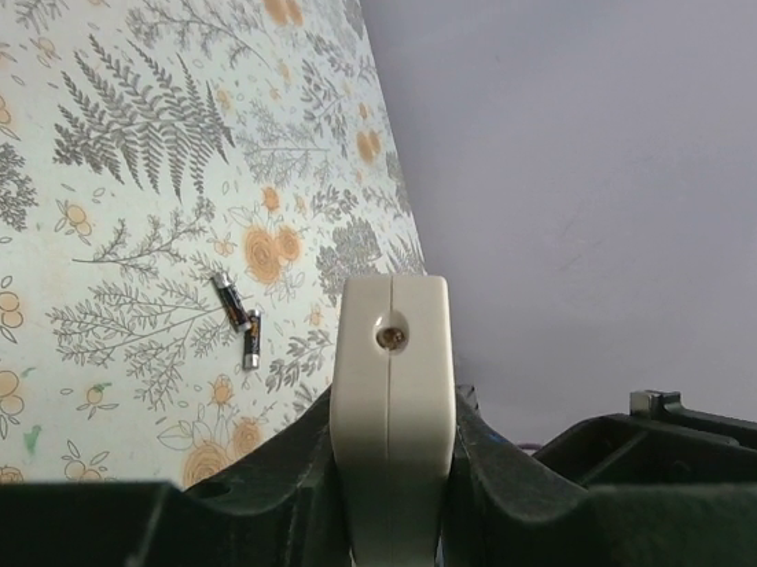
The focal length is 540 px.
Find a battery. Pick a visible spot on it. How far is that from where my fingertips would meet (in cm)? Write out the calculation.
Where the fingertips would meet: at (396, 391), depth ≈ 14.9 cm
Battery: at (227, 290), depth ≈ 36.0 cm
Ahead = object depth - fingertip depth = 36.0 - 14.9 = 21.1 cm
Right of the fingertips ≈ -11.5 cm
Down from the fingertips ≈ -4.2 cm
Distance = √(ahead² + right² + down²) = √(21.1² + (-11.5)² + (-4.2)²) = 24.4 cm
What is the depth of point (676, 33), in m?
0.64
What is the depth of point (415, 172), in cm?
78.9
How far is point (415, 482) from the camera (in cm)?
9.2
